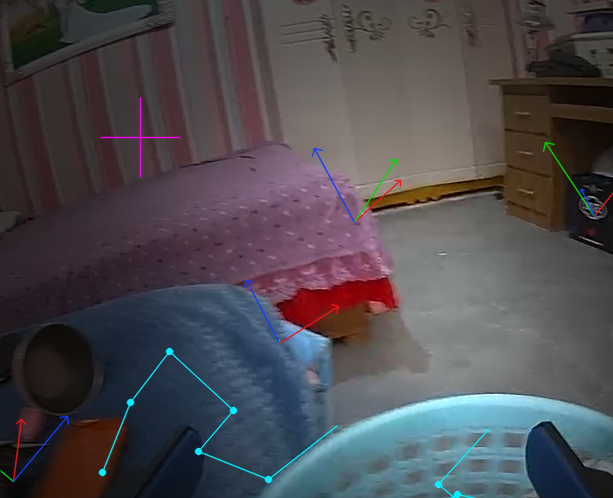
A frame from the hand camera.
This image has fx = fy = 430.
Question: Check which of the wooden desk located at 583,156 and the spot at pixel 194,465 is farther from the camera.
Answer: The wooden desk located at 583,156.

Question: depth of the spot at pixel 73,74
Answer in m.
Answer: 2.55m.

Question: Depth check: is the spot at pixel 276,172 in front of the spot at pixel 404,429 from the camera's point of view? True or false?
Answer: False.

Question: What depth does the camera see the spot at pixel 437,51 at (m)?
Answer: 2.37m.

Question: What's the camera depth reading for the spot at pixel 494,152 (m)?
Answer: 2.60m.

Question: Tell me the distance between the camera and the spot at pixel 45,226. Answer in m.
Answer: 1.82m.

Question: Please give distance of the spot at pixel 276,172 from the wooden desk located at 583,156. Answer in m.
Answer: 1.43m.

